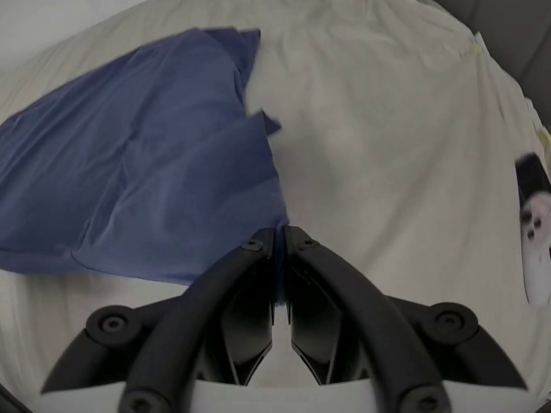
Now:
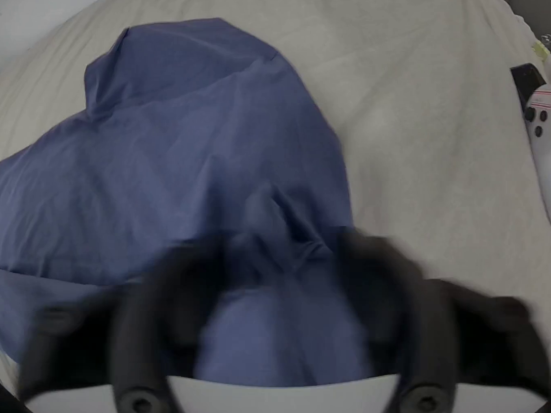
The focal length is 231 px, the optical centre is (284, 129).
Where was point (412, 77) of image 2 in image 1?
[432, 193]
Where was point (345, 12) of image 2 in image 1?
[369, 107]
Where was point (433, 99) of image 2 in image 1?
[448, 217]
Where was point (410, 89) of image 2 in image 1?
[429, 208]
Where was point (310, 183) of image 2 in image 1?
hidden
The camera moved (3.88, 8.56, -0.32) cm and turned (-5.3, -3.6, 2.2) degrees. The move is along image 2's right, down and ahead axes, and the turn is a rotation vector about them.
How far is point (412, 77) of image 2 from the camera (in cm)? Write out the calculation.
In image 1: (432, 193)
Lens distortion: too large to triangulate
Estimated depth ≈ 18.4 cm
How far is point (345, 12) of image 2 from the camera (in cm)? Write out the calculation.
In image 1: (369, 107)
Lens distortion: too large to triangulate
Estimated depth ≈ 24.5 cm
